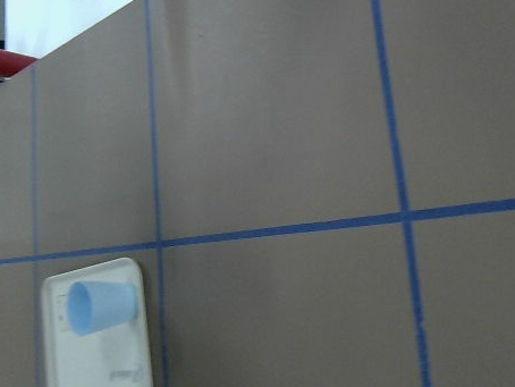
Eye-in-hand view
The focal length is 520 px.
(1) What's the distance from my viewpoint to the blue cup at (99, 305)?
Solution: Looks like 72.8 cm.
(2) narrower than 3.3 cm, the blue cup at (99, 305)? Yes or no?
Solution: No
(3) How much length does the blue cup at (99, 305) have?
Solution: Somewhere around 10.1 cm.
